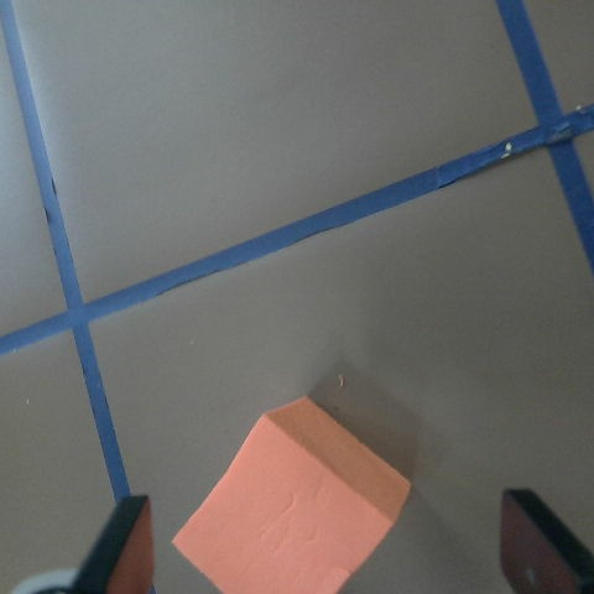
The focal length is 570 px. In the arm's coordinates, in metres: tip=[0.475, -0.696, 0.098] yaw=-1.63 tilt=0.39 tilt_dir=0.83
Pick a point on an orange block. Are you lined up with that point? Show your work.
Orange block: pixel (306, 501)
Spot straight below the gripper: (355, 478)
Gap right in the image: about -0.017 m
Gap up in the image: about -0.007 m
Image right, in the arm's axes = (cos(yaw), sin(yaw)) = (cos(-1.63), sin(-1.63)) = (-0.059, -0.998)
Image up, in the arm's axes = (-sin(yaw), cos(yaw)) = (0.998, -0.059)
Move = gap right * image right + gap up * image up = -0.017 * (-0.059, -0.998) + (-0.007) * (0.998, -0.059) = (-0.006, 0.017) m
New position = tip + move = (0.475, -0.696) + (-0.006, 0.017) = (0.469, -0.679) m
Length of the move = sqrt((-0.006)^2 + 0.017^2) = 0.018 m
Lined up (within 0.02 m)? 0.018 < 0.02, so yes
